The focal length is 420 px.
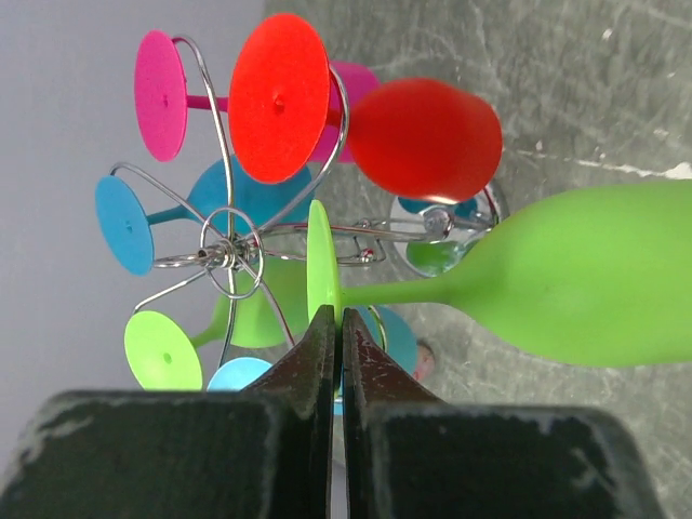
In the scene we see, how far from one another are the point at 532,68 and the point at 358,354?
1.453 ft

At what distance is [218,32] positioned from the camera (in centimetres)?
60.2

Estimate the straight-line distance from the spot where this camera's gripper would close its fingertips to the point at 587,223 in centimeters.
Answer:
9.4

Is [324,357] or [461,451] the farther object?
[324,357]

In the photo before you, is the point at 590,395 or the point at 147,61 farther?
the point at 590,395

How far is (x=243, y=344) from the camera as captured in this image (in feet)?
1.137

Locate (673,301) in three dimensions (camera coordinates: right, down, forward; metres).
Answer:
(0.114, 0.013, 0.145)

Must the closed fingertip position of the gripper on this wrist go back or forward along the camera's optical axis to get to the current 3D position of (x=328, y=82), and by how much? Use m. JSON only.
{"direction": "forward", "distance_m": 0.023}

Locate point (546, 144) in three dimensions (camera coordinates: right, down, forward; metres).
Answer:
(0.208, -0.122, 0.434)

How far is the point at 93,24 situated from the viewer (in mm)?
479

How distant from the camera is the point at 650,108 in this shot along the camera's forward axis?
1.244ft

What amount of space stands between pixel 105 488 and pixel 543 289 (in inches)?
5.94

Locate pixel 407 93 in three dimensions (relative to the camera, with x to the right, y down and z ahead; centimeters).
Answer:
(3.6, -9.9, 24.7)

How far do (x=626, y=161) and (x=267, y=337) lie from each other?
36.8 cm

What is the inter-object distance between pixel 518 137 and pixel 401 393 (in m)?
0.440

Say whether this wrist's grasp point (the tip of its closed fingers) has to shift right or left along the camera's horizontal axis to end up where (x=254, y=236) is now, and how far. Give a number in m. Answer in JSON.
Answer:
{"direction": "left", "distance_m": 0.053}

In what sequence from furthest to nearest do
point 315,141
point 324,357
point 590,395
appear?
point 590,395 → point 315,141 → point 324,357

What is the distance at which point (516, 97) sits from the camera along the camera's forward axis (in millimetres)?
446

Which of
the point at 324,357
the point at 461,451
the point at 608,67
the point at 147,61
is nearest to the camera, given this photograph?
the point at 461,451

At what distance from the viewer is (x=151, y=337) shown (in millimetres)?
296

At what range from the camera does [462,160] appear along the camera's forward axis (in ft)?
0.877

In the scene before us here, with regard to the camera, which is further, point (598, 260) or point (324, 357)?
point (598, 260)

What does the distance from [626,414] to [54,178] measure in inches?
26.75

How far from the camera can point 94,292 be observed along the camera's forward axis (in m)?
0.572

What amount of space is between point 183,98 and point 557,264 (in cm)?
21.1

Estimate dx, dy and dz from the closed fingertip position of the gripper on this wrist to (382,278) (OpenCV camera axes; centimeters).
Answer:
(4.9, 0.3, 42.8)

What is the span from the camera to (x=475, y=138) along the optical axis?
0.270 m
